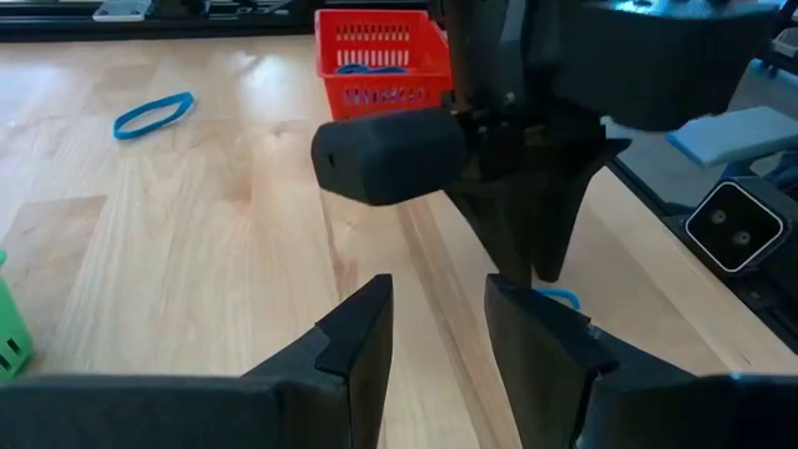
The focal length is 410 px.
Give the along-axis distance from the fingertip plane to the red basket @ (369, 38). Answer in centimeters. Roughly 36 centimeters ahead of the tips.
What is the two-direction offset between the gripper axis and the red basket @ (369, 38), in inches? It's 2 inches left and 4 inches up in the gripper's frame.
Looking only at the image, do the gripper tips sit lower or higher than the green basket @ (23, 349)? The gripper tips are higher in the image.
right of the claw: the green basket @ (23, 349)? No
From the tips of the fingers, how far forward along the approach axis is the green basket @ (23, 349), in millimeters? I'd say 54 millimeters.
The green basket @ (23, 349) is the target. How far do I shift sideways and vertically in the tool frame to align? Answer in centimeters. You'd move 18 centimeters left and 6 centimeters down.
